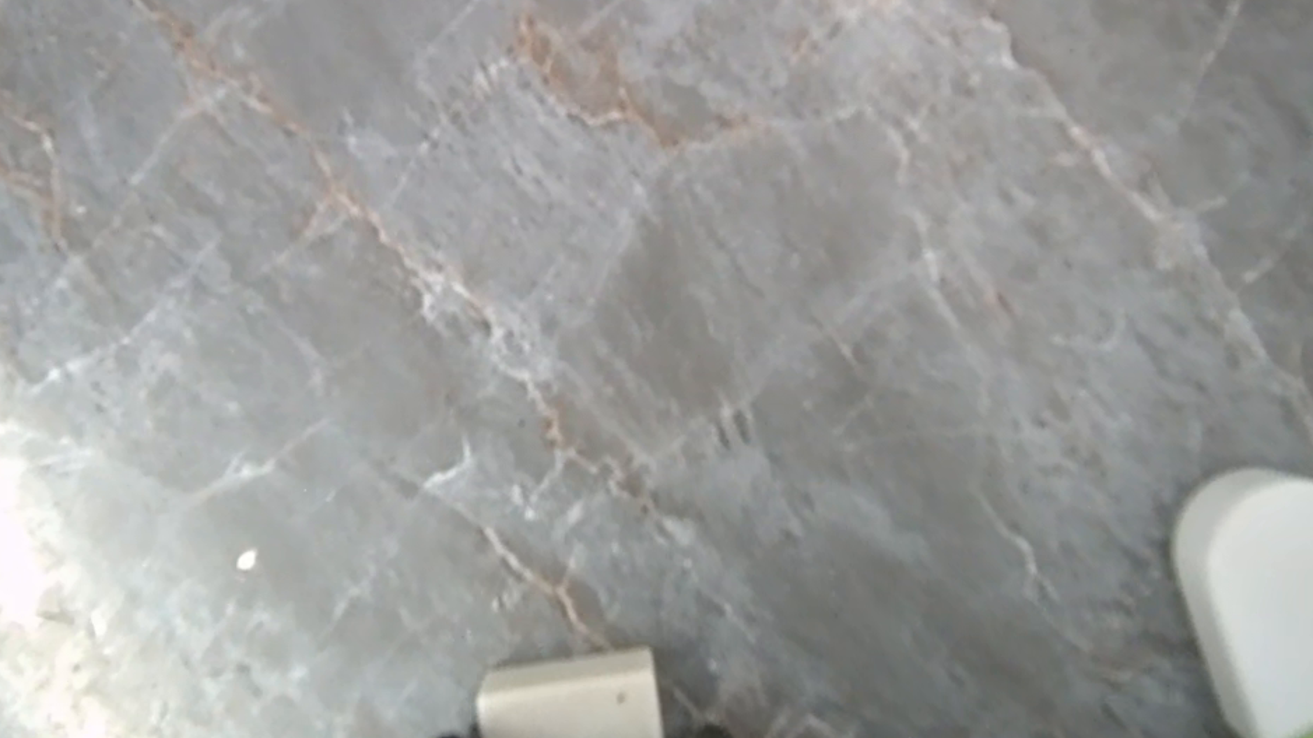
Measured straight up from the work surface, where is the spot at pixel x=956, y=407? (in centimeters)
about 0.0 centimetres
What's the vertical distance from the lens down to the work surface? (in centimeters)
about 10.0 centimetres
